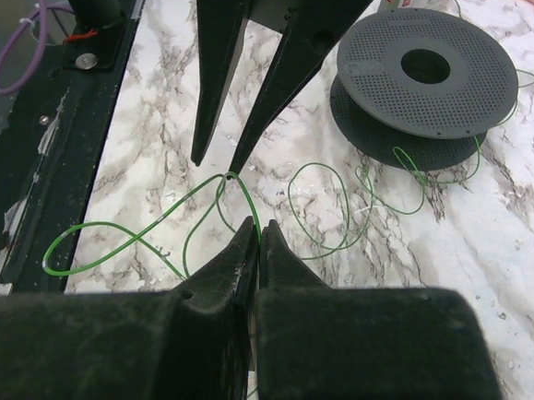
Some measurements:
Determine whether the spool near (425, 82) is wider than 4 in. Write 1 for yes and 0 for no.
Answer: 1
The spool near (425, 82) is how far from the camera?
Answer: 16.8 in.
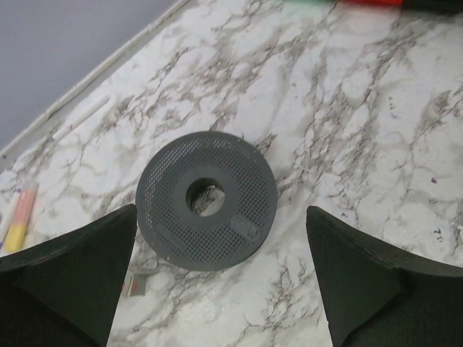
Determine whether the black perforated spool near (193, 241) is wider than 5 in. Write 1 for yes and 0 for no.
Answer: 1
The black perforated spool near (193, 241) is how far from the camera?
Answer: 14.9 in.
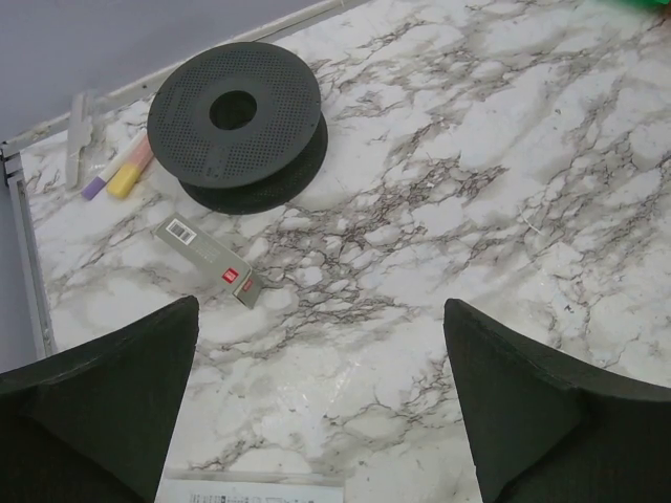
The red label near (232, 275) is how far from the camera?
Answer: 15.9 in.
